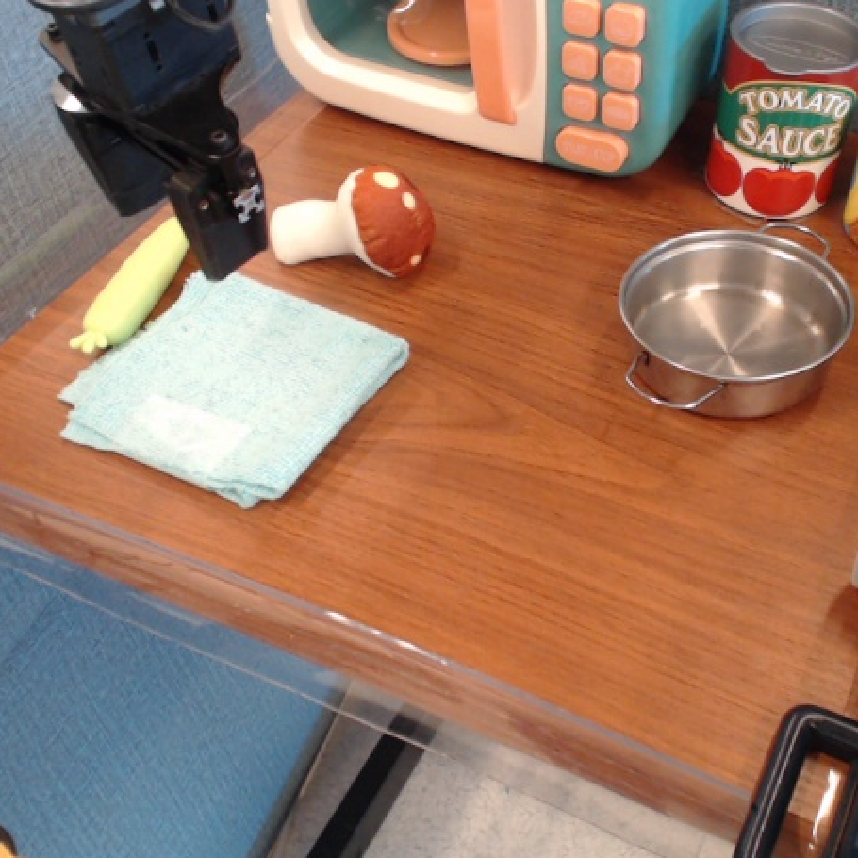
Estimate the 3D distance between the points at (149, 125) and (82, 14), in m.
0.04
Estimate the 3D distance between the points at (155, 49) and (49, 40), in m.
0.06
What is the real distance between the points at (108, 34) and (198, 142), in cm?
4.0
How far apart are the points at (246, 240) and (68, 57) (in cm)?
8.4
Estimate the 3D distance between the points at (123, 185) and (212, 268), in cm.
6.2
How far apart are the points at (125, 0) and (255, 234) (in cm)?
9.8
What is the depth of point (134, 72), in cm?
36.6
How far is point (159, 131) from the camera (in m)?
0.37
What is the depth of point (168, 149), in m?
0.39
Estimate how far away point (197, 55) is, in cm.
38.1
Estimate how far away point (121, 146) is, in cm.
42.7
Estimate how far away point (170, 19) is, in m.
0.37
